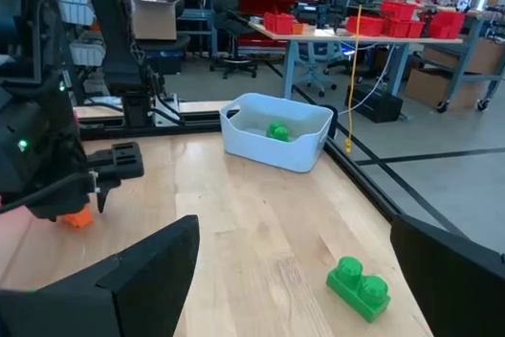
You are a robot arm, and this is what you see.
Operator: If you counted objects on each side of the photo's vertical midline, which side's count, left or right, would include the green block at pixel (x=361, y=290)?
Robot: Right
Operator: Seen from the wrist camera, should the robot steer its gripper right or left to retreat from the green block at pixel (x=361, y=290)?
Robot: Left
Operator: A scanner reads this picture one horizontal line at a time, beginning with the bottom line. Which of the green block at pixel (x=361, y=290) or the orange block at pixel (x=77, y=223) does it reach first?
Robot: The green block
